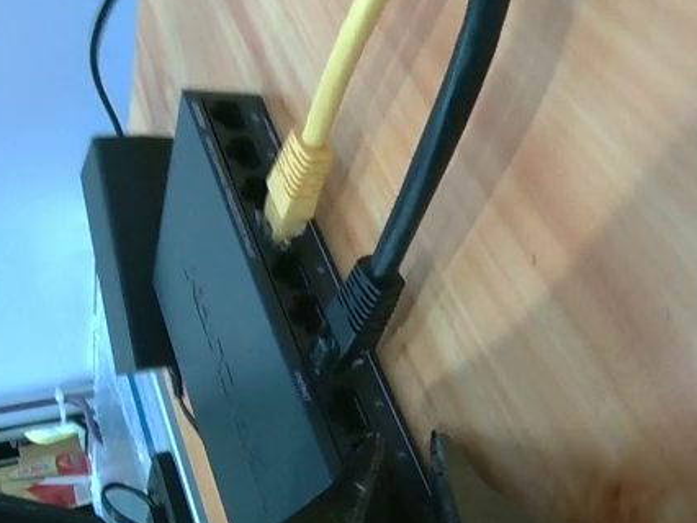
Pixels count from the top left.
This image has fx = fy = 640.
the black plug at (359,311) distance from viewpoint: 15 centimetres.
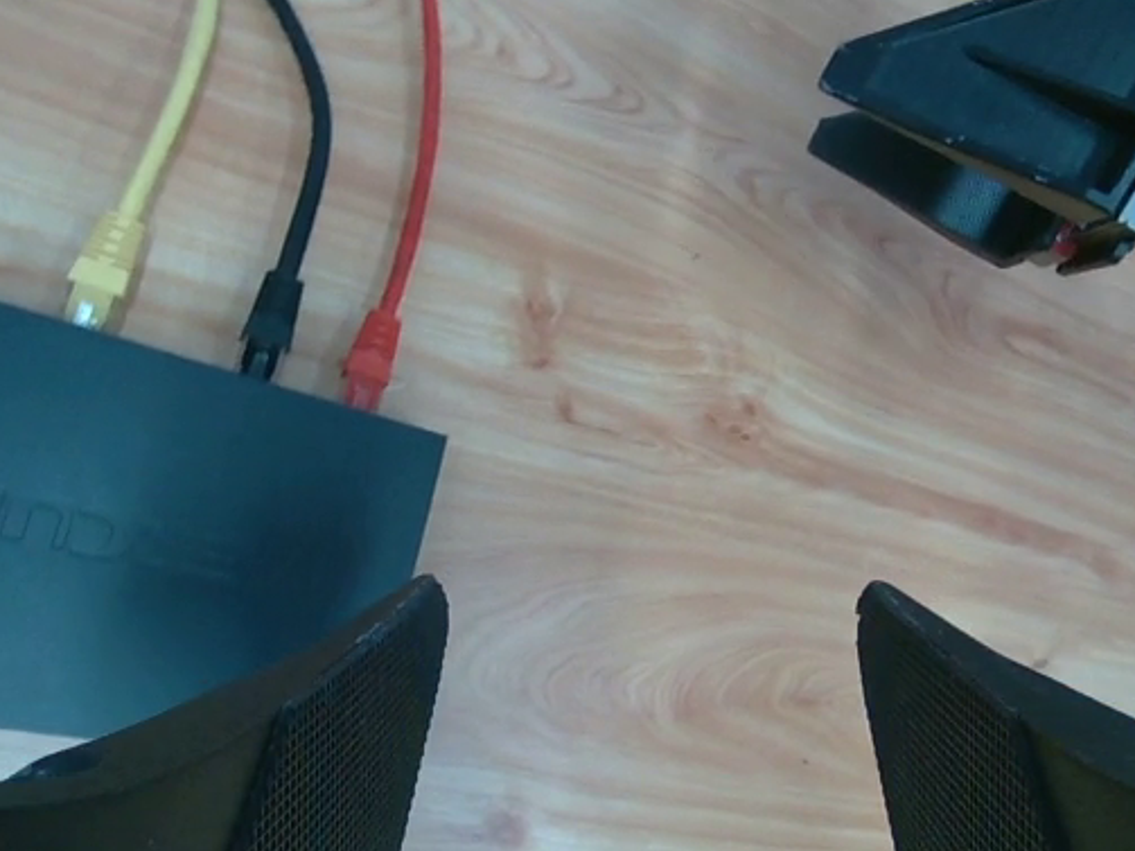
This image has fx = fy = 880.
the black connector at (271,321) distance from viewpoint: 25 centimetres.
